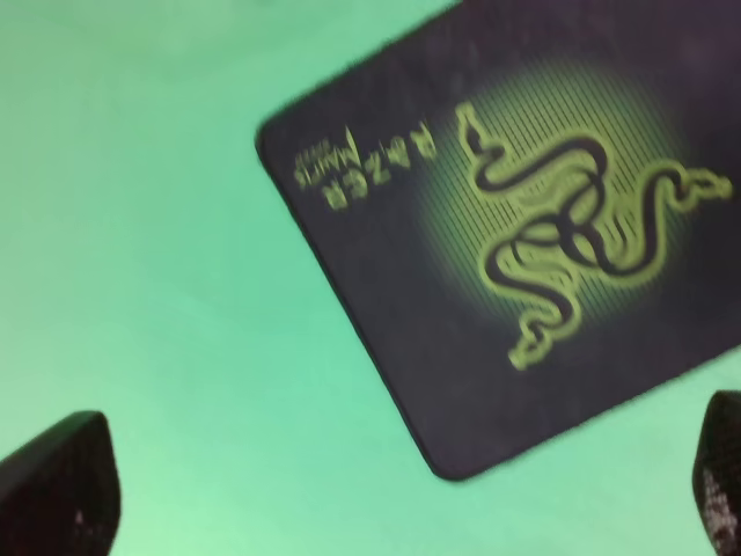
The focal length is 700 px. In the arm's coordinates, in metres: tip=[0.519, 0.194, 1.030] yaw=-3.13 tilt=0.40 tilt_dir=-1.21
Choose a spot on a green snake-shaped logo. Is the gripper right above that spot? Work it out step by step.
Green snake-shaped logo: at (572, 236)
Spot straight below the gripper: (451, 319)
Gap right in the picture: about 0.067 m
Gap up in the picture: about 0.047 m
Picture right, in the arm's axes = (cos(yaw), sin(yaw)) = (cos(-3.13), sin(-3.13)) = (-1.000, -0.012)
Picture up, in the arm's axes = (-sin(yaw), cos(yaw)) = (0.012, -1.000)
Move = gap right * picture right + gap up * picture up = 0.067 * (-1.000, -0.012) + 0.047 * (0.012, -1.000) = (-0.066, -0.048) m
Goal = tip + move = (0.519, 0.194) + (-0.066, -0.048) = (0.453, 0.146) m
Distance to move = sqrt((-0.066)^2 + (-0.048)^2) = 0.082 m
Lined up (within 0.02 m)? 0.082 >= 0.02, so no
